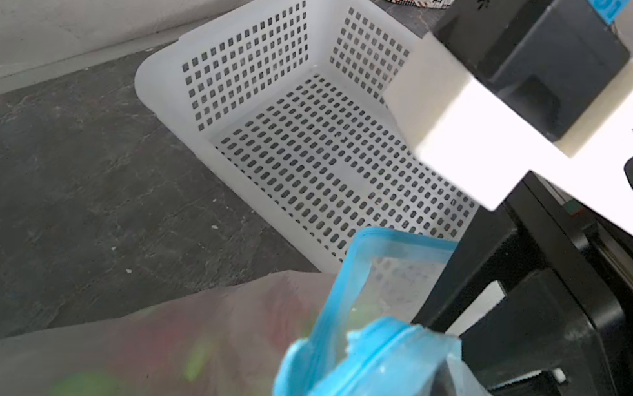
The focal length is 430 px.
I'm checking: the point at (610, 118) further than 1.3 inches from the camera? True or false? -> True
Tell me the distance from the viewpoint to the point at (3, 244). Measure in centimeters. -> That's 42.5 centimeters.
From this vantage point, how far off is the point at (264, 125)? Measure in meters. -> Roughly 0.502 meters from the viewpoint.
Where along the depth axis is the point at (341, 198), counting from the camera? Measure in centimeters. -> The depth is 47.3 centimeters.
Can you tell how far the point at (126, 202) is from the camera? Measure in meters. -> I'd estimate 0.454 meters.
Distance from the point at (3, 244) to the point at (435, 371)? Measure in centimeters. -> Roughly 43.4 centimeters in a straight line.
